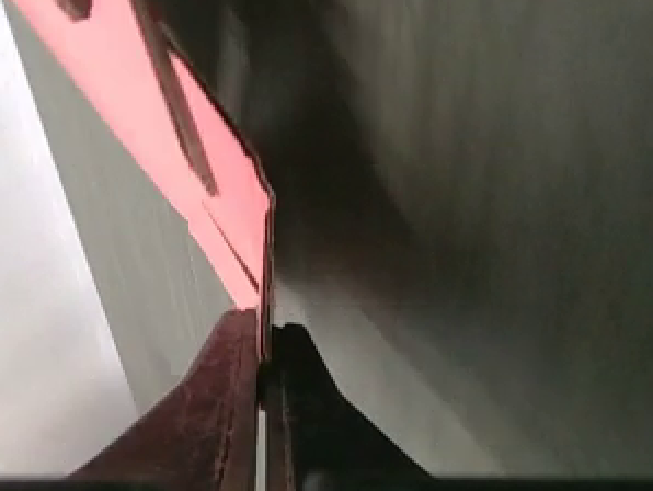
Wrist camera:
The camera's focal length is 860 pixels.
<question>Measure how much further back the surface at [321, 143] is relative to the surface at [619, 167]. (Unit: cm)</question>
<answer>6.2 cm, approximately.</answer>
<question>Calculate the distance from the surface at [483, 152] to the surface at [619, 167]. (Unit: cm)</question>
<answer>approx 2.2 cm</answer>
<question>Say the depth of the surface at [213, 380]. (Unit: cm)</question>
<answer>Depth: 11.0 cm.</answer>
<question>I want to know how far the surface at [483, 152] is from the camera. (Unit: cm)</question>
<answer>Looks like 10.5 cm.</answer>
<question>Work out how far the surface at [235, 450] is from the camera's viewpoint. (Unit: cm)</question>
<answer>Depth: 8.7 cm.</answer>
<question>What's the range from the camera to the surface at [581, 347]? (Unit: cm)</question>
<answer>The surface at [581, 347] sits about 10.6 cm away.</answer>
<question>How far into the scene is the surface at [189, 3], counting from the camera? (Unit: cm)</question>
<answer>About 17.3 cm from the camera.</answer>
